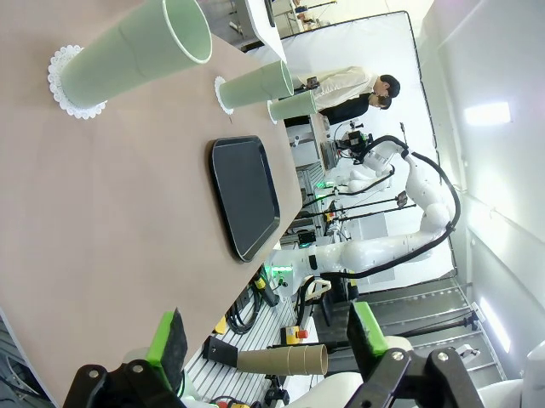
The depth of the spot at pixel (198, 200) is 518 millimetres.
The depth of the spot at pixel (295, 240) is 2840 millimetres.
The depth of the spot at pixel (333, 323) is 4537 millimetres.
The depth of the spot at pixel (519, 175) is 2220 millimetres.
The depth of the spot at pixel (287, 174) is 1128 millimetres.
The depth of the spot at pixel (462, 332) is 3249 millimetres.
